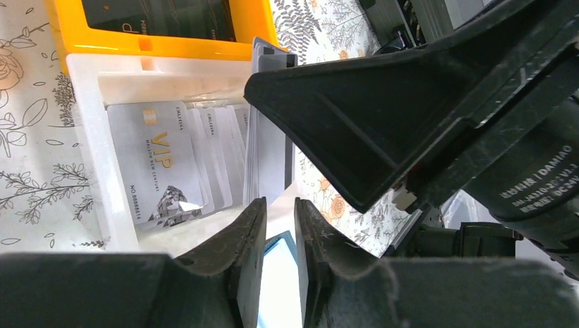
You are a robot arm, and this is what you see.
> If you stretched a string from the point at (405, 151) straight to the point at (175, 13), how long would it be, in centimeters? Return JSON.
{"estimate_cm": 21.4}
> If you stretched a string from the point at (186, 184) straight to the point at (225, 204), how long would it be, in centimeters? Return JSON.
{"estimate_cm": 4.0}
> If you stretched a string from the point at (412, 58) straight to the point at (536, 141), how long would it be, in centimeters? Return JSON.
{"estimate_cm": 5.8}
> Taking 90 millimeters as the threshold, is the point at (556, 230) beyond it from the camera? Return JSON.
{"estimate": true}
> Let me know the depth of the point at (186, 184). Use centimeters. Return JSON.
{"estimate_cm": 24.5}
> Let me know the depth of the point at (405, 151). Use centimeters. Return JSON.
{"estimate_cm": 11.9}
